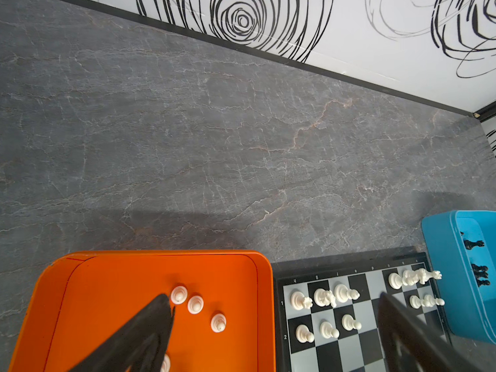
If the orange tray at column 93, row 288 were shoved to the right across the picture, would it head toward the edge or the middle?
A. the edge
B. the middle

B. the middle

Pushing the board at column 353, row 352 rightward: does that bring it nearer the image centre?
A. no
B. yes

A. no

